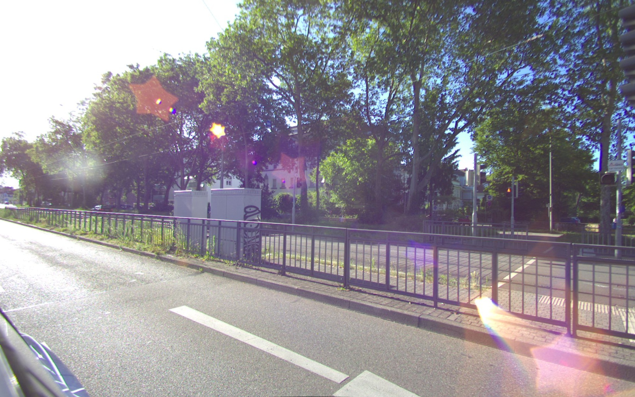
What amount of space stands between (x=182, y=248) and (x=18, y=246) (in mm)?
6798

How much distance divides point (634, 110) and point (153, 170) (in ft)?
172

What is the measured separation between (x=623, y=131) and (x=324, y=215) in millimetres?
34215

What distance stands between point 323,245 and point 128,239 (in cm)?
648

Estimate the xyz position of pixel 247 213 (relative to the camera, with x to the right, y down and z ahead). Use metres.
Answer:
(-1.51, 0.36, 7.62)

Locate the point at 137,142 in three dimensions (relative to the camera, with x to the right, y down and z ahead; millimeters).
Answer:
(-18400, -5570, 34667)

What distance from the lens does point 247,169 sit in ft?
109

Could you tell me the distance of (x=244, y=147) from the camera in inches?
1600

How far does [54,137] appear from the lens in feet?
200

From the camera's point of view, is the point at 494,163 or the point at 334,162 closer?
the point at 494,163

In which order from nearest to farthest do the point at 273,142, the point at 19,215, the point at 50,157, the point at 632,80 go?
the point at 632,80
the point at 19,215
the point at 273,142
the point at 50,157

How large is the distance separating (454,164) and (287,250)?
163ft

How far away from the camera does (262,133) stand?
116 feet

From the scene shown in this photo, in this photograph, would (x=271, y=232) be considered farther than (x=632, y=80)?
Yes

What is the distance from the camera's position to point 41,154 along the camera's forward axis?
60.6 meters

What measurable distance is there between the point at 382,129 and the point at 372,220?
25.4 feet

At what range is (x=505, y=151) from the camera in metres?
38.6

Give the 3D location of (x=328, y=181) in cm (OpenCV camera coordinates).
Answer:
(259, -247, 5197)

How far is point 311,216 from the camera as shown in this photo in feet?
91.6

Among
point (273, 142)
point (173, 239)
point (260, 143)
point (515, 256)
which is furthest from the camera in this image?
point (260, 143)

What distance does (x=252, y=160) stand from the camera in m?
41.2

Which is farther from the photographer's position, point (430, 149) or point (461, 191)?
point (461, 191)

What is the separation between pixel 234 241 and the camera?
7612 mm
